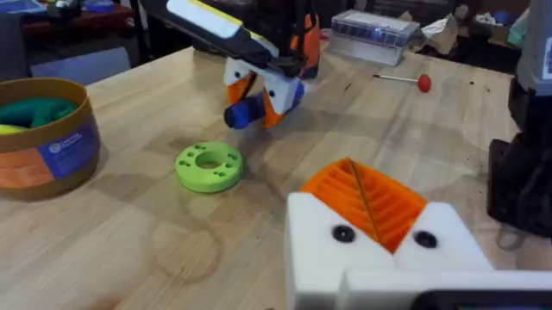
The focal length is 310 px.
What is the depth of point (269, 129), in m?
0.523
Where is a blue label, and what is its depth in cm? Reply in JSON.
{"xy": [67, 153], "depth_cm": 35.4}
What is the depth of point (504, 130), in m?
0.568
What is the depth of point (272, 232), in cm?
35.4
